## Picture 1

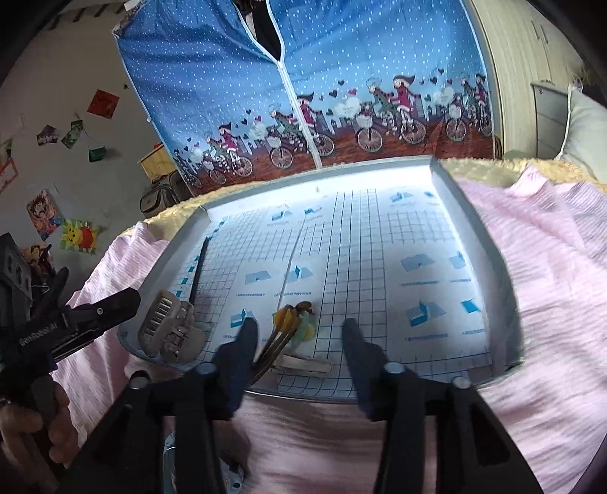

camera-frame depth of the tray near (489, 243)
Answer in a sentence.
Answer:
That's 12.3 cm.
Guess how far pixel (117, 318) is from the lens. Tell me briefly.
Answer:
Roughly 14.0 cm.
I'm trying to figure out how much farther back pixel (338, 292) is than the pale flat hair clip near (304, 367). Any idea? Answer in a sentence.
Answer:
Pixel (338, 292) is 3.6 cm farther back.
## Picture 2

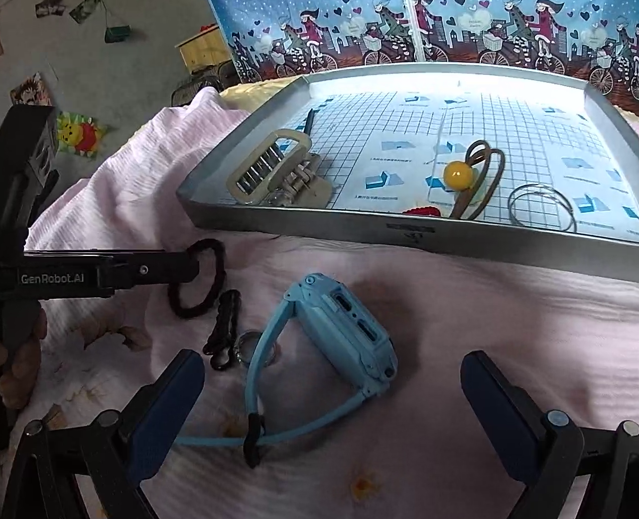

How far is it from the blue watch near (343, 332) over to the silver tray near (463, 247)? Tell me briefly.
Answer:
Around 7.3 cm, point to point.
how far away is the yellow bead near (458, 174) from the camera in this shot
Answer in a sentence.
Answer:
The yellow bead near (458, 174) sits about 16.0 cm away.
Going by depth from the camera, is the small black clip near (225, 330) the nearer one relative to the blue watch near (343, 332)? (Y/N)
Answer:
N
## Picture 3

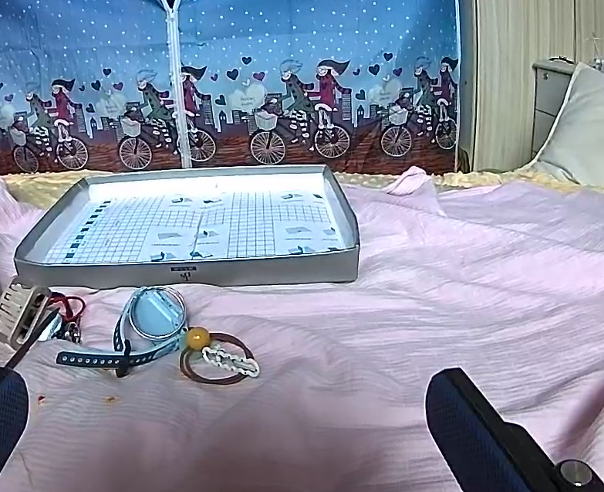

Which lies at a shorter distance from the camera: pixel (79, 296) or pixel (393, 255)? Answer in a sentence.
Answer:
Pixel (79, 296) sits closer.
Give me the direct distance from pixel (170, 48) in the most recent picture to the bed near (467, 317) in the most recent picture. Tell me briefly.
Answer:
Approximately 104.4 cm.
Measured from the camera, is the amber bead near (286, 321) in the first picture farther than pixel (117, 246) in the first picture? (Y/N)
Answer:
N
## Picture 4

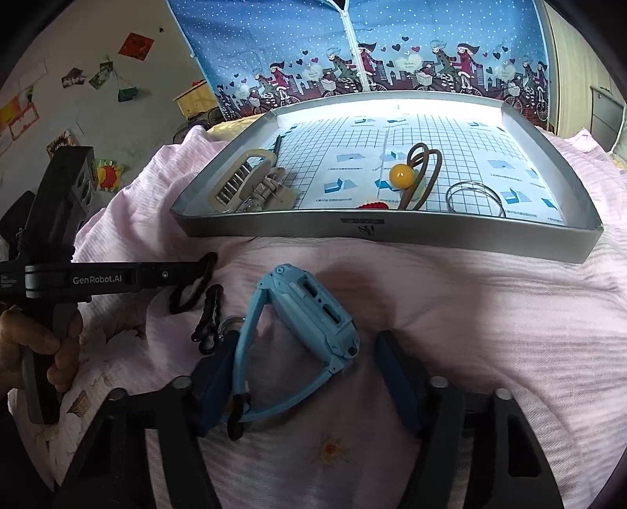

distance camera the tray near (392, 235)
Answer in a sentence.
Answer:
The depth is 12.7 cm.
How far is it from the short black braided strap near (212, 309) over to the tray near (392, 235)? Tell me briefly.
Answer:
Around 11.7 cm.
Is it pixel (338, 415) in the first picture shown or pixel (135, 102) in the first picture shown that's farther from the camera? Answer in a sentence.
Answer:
I think pixel (135, 102) in the first picture shown.
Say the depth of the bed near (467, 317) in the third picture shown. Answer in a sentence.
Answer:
Its depth is about 38.7 cm.
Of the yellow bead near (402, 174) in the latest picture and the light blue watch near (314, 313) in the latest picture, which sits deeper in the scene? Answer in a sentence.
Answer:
The yellow bead, it's more distant.
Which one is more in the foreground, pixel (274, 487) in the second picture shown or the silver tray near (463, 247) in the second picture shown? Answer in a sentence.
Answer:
Pixel (274, 487) in the second picture shown is nearer the lens.
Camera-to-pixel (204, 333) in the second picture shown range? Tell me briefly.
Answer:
Somewhere near 15.9 cm.
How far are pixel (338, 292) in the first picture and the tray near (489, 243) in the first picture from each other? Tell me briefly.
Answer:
Roughly 12.4 cm.
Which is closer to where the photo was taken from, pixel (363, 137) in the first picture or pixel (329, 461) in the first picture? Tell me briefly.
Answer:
Pixel (329, 461) in the first picture, it seems.
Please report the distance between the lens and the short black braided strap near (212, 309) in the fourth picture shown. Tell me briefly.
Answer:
14.2 cm from the camera.
